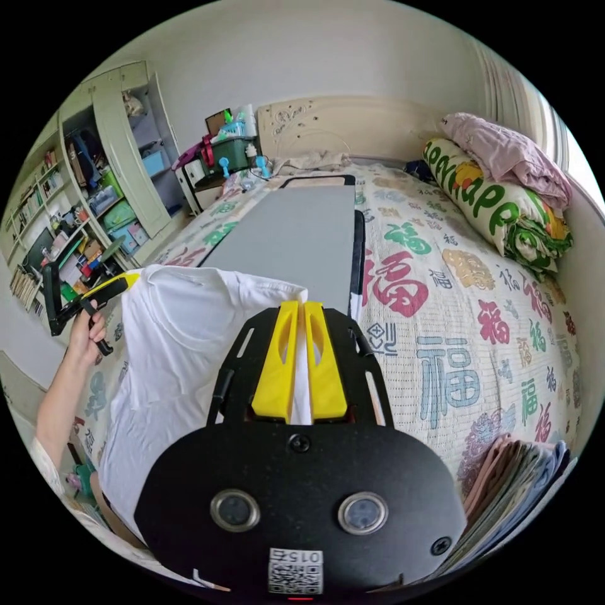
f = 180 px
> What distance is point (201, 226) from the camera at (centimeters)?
84.2
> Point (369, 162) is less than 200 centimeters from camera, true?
yes
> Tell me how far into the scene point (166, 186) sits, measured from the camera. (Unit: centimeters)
192.5
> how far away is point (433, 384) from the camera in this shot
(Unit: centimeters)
26.9
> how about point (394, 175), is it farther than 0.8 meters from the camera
yes
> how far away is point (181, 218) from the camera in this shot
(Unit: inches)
88.9
